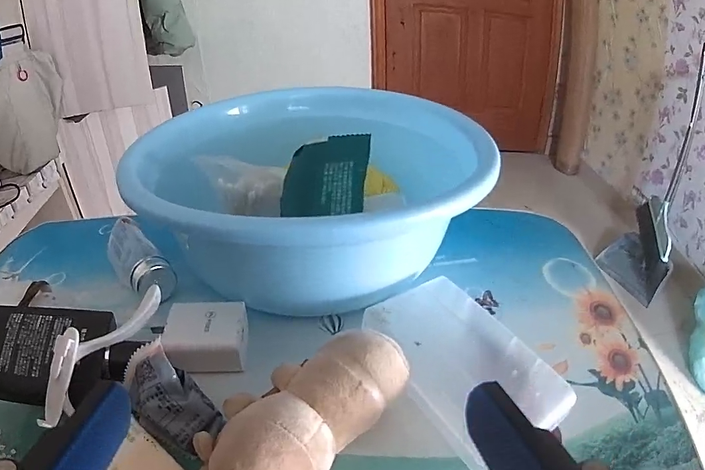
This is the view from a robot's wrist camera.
Can the hand, opened 0.027 metres, get around the white charger block?
Options: Yes | No
No
Given the tan plush toy and the white charger block, return the one farther from the camera.
Options: the tan plush toy | the white charger block
the white charger block
Tell me the distance from the viewpoint to the light blue basin.
Options: 0.202 metres | 0.309 metres | 0.473 metres | 0.132 metres
0.202 metres
